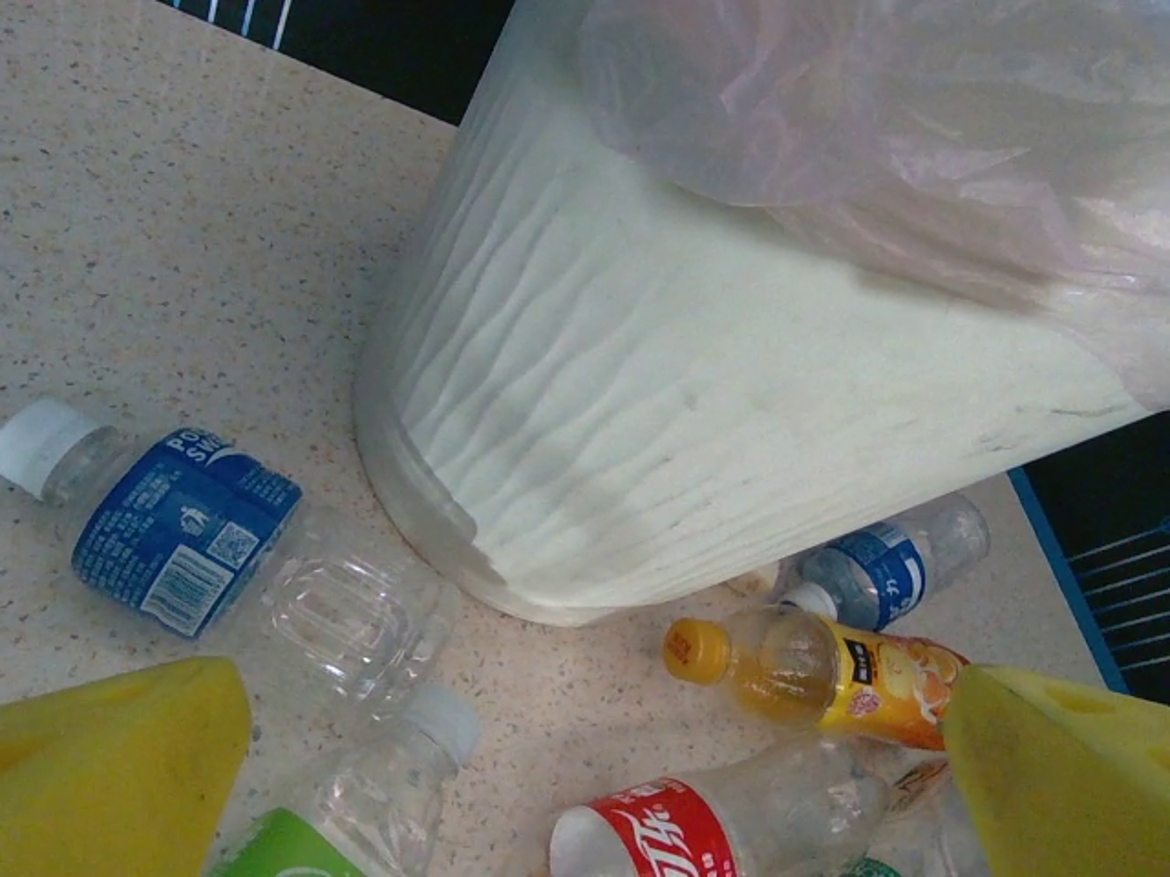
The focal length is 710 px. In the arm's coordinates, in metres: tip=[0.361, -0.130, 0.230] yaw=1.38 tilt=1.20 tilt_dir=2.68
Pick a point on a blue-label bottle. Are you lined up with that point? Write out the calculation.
Blue-label bottle: at (174, 530)
Where the gripper would land if lowered straight down: (281, 837)
Error right in the picture ~ -0.055 m
Error up in the picture ~ 0.080 m
Picture right, in the arm's axes = (cos(yaw), sin(yaw)) = (cos(1.38), sin(1.38)) = (0.190, 0.982)
Picture up, in the arm's axes = (-sin(yaw), cos(yaw)) = (-0.982, 0.190)
Move = error right * picture right + error up * picture up = -0.055 * (0.190, 0.982) + 0.080 * (-0.982, 0.190) = (-0.089, -0.039) m
New position = tip + move = (0.361, -0.130) + (-0.089, -0.039) = (0.272, -0.169) m
Distance to move = sqrt((-0.089)**2 + (-0.039)**2) = 0.097 m
Lined up (within 0.02 m)? 0.097 >= 0.02, so no
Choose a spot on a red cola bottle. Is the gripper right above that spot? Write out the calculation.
Red cola bottle: at (713, 832)
Where the gripper would land if lowered straight down: (281, 837)
Error right in the picture ~ 0.159 m
Error up in the picture ~ 0.014 m
Picture right, in the arm's axes = (cos(yaw), sin(yaw)) = (cos(1.38), sin(1.38)) = (0.190, 0.982)
Picture up, in the arm's axes = (-sin(yaw), cos(yaw)) = (-0.982, 0.190)
Move = error right * picture right + error up * picture up = 0.159 * (0.190, 0.982) + 0.014 * (-0.982, 0.190) = (0.016, 0.159) m
New position = tip + move = (0.361, -0.130) + (0.016, 0.159) = (0.377, 0.029) m
Distance to move = sqrt(0.016**2 + 0.159**2) = 0.160 m
Lined up (within 0.02 m)? 0.160 >= 0.02, so no
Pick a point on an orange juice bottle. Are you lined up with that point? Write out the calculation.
Orange juice bottle: at (832, 667)
Where the gripper would land if lowered straight down: (281, 837)
Error right in the picture ~ 0.246 m
Error up in the picture ~ 0.095 m
Picture right, in the arm's axes = (cos(yaw), sin(yaw)) = (cos(1.38), sin(1.38)) = (0.190, 0.982)
Picture up, in the arm's axes = (-sin(yaw), cos(yaw)) = (-0.982, 0.190)
Move = error right * picture right + error up * picture up = 0.246 * (0.190, 0.982) + 0.095 * (-0.982, 0.190) = (-0.047, 0.260) m
New position = tip + move = (0.361, -0.130) + (-0.047, 0.260) = (0.314, 0.130) m
Distance to move = sqrt((-0.047)**2 + 0.260**2) = 0.264 m
Lined up (within 0.02 m)? 0.264 >= 0.02, so no
